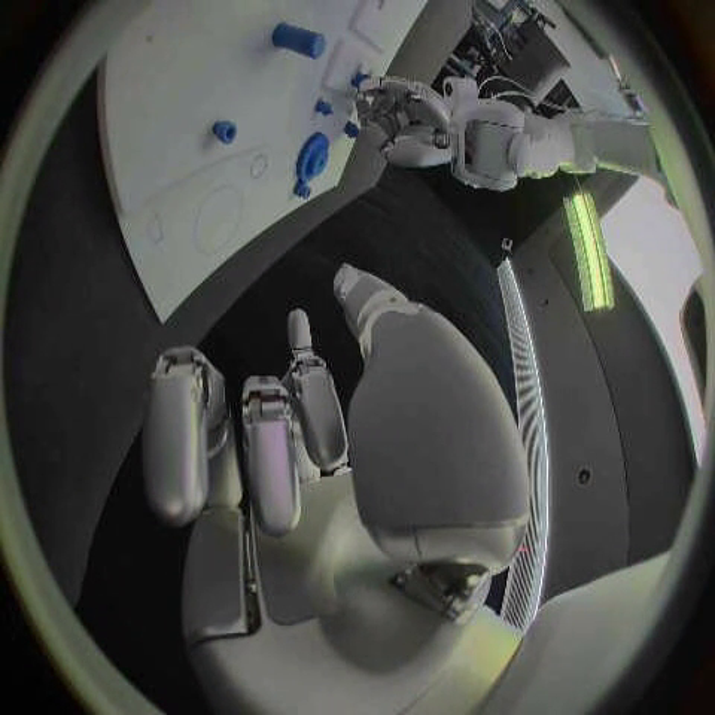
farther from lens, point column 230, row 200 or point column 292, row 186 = point column 292, row 186
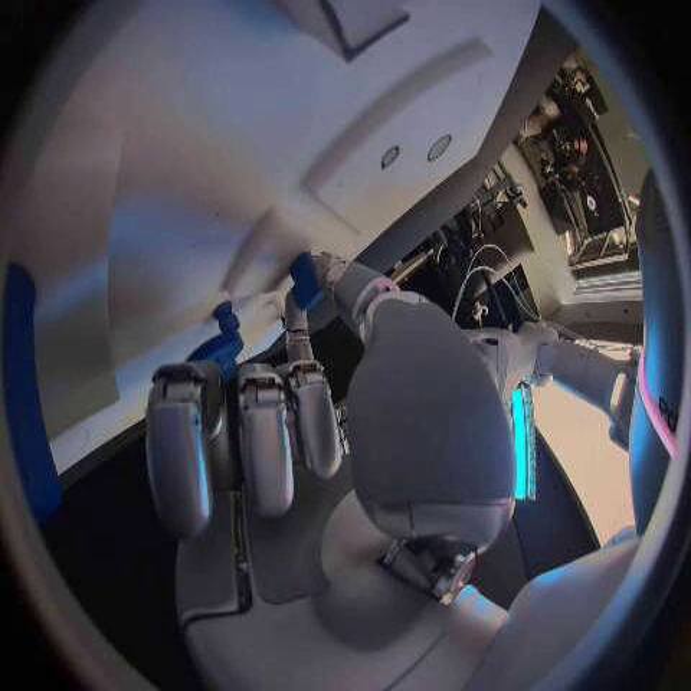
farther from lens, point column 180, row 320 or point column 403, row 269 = point column 403, row 269
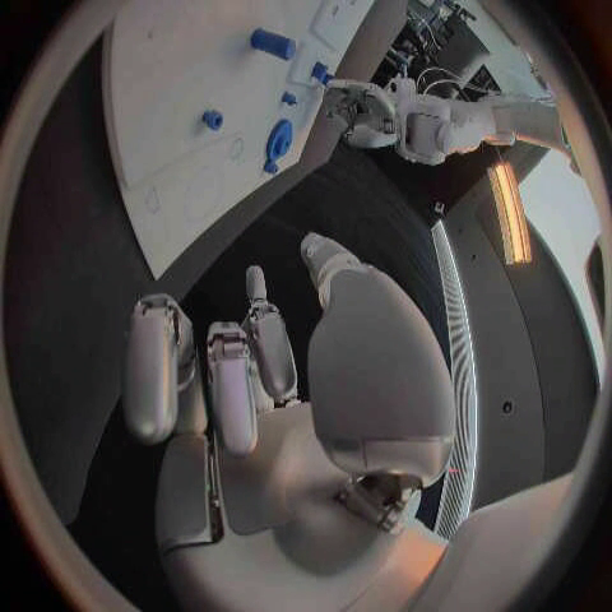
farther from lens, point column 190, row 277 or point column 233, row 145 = point column 190, row 277
